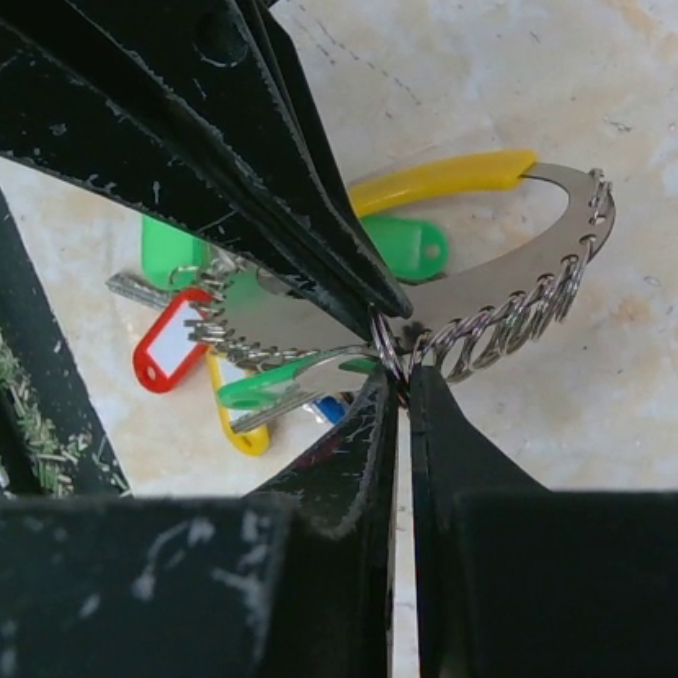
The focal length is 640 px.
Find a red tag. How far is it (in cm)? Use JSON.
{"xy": [164, 355], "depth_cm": 24.4}
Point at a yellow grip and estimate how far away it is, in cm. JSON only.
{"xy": [495, 170], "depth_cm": 23.2}
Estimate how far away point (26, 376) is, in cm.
26.3
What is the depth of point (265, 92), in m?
0.105
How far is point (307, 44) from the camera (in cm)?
24.2
